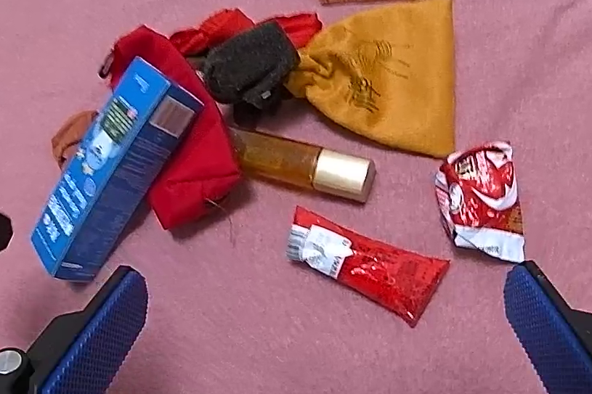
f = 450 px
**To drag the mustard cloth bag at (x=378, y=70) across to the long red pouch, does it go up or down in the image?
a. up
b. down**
b

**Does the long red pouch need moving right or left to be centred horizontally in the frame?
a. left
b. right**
a

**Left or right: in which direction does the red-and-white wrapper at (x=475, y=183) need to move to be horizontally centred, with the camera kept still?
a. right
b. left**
b

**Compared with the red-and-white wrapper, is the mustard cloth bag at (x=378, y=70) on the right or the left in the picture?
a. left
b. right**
a

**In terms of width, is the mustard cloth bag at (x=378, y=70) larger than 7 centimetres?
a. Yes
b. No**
a

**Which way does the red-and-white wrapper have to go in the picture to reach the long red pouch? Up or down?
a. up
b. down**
b

